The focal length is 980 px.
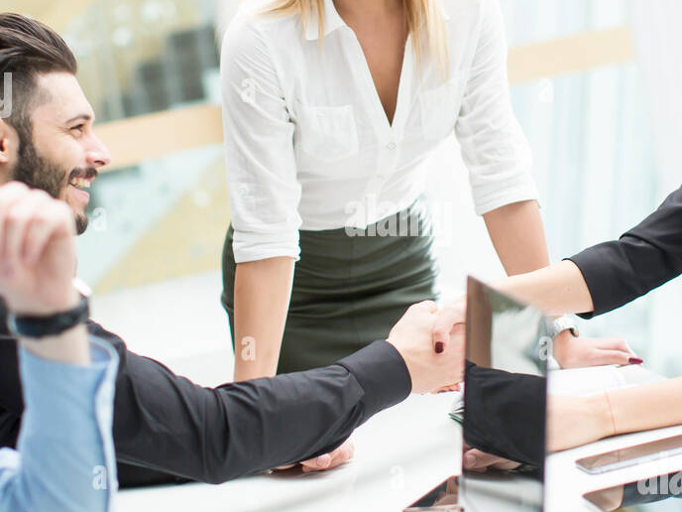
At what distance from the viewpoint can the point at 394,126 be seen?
6.75 feet

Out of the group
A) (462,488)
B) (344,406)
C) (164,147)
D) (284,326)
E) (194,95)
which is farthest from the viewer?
(194,95)

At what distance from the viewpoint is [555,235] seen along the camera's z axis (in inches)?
181

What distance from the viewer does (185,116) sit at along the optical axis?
11.4ft

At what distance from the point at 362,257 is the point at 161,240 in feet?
11.0

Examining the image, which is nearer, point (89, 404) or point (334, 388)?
point (89, 404)

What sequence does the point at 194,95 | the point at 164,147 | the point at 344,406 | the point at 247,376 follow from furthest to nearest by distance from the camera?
the point at 194,95
the point at 164,147
the point at 247,376
the point at 344,406

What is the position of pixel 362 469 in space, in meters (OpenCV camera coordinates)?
(0.03, 0.30, 1.37)

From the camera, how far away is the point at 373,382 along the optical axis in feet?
4.47

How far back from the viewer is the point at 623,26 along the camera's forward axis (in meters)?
3.54

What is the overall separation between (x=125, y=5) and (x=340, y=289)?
3.46 m

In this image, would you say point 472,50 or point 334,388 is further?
point 472,50

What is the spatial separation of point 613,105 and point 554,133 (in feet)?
1.70

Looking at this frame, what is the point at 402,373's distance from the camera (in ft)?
4.55

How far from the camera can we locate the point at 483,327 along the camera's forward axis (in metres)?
0.98

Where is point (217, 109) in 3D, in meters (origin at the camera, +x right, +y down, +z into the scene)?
(-0.43, -0.51, 3.48)

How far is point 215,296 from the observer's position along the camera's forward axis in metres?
5.41

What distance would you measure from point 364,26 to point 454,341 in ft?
2.86

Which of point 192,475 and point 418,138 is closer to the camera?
point 192,475

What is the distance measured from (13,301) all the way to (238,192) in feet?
3.86

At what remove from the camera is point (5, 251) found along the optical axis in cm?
79

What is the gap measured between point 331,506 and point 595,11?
3.25 m

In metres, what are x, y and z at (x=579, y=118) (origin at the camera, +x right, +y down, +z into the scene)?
(1.06, -0.61, 4.31)
